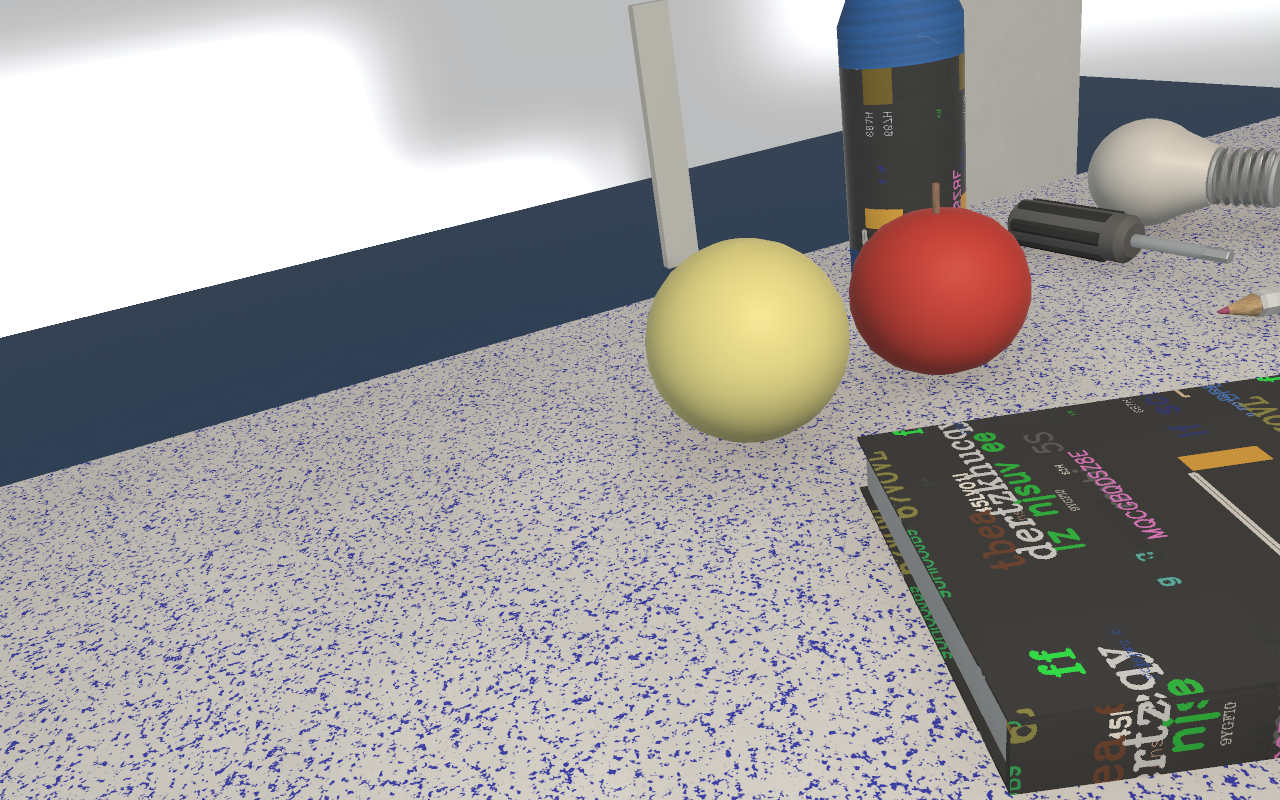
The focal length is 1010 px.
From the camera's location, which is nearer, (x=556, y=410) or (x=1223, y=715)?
(x=1223, y=715)

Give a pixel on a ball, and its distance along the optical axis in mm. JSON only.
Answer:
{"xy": [747, 340], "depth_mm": 299}

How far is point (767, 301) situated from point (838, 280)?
0.605 ft

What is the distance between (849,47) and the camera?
0.423m

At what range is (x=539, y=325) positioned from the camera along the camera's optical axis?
327.8cm

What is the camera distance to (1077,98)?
177.1 cm

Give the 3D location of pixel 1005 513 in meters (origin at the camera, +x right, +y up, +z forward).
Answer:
(0.089, -0.028, 0.247)

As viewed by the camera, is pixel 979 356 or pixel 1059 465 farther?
pixel 979 356

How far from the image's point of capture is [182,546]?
1.082 ft

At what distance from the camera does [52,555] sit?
1.107 ft

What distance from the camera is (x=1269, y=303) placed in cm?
36.5

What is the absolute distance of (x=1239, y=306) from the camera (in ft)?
1.202

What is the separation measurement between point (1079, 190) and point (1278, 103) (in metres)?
4.984

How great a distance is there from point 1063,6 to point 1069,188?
4.414 ft

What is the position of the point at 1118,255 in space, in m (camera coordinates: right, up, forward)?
(0.205, 0.062, 0.432)

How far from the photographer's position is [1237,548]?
0.727 ft

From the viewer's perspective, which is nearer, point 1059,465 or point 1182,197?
point 1059,465

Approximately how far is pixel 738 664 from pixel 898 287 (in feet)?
0.507
